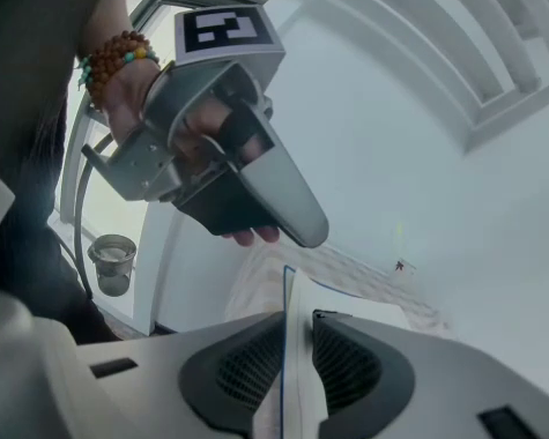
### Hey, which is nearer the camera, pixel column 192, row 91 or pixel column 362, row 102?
pixel column 192, row 91

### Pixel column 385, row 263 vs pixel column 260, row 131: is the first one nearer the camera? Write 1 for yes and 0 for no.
0

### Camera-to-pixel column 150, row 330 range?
64 cm

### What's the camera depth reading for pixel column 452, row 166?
53 cm

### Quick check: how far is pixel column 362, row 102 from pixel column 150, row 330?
127 cm

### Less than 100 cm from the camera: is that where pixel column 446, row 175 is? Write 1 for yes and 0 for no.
1

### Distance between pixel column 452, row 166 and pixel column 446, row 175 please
6 cm

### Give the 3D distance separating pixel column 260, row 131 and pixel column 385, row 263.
75 cm

